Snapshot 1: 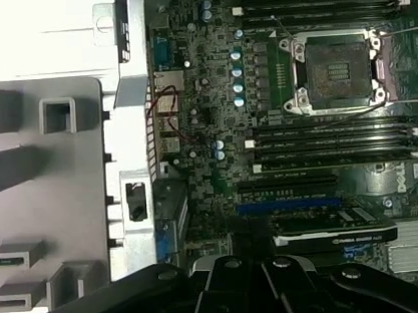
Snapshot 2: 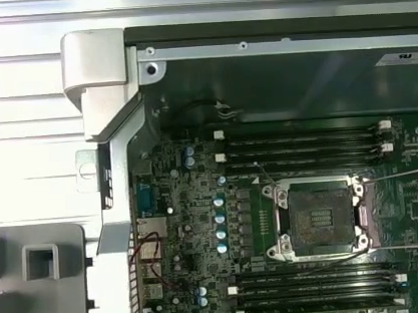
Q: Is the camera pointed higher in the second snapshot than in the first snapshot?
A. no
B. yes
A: B.
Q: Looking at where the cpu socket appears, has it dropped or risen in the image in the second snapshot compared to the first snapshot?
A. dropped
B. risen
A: A.
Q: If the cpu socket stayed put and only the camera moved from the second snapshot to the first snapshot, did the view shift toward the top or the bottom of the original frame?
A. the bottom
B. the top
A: A.
